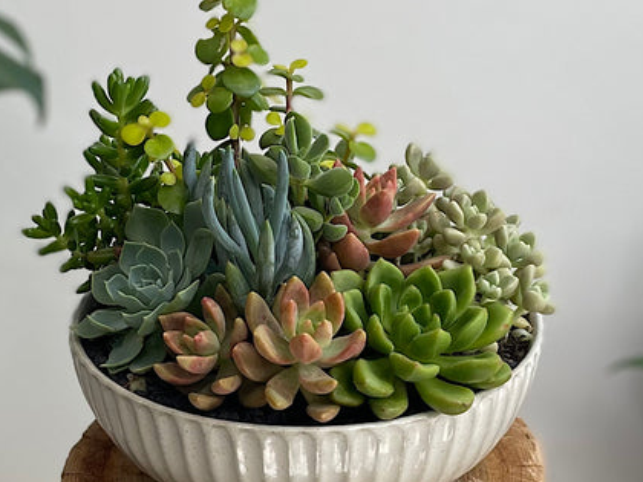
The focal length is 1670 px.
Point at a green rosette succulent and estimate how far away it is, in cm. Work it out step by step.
Position in the image: (420, 340)
Endpoints: (345, 325), (502, 337)
Apparent size = sqrt((502 - 345)^2 + (337 - 325)^2) = 157 px
Physical size: about 8.8 cm
Distance from the camera = focal length * physical size / apparent size = 1670 * 8.8 / 157 = 93.6 cm
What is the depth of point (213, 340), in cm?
92.6
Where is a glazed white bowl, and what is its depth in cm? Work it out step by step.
Position in the image: (305, 450)
Endpoints: (103, 427), (489, 450)
Apparent size = sqrt((489 - 103)^2 + (450 - 427)^2) = 387 px
Physical size: about 21.6 cm
Distance from the camera = focal length * physical size / apparent size = 1670 * 21.6 / 387 = 93.2 cm
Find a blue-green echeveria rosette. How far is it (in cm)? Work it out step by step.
Position in the image: (146, 288)
Endpoints: (106, 368), (175, 224)
Apparent size = sqrt((175 - 106)^2 + (368 - 224)^2) = 160 px
Physical size: about 9.3 cm
Distance from the camera = focal length * physical size / apparent size = 1670 * 9.3 / 160 = 97.1 cm
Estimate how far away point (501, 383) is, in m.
0.930
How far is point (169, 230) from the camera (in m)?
0.979
